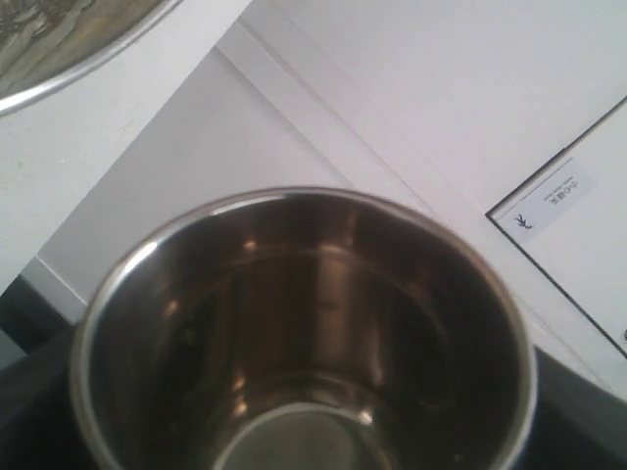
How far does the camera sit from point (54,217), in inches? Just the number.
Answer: 16.7
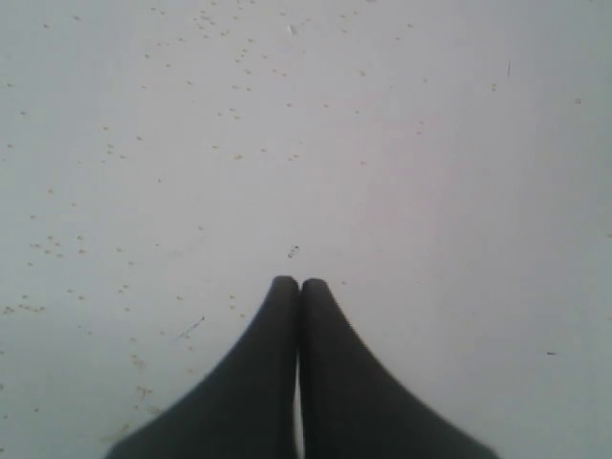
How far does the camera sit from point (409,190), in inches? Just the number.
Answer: 10.5
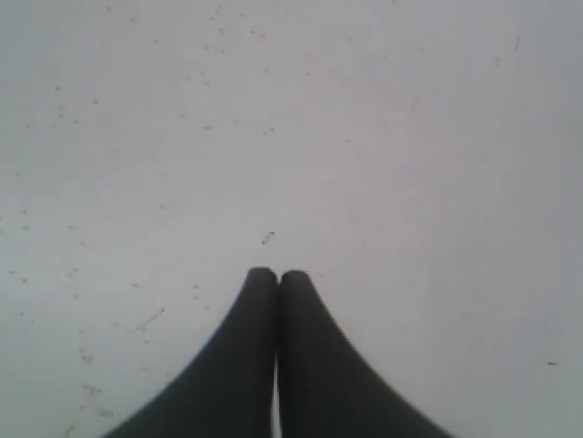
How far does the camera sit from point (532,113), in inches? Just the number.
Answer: 10.9
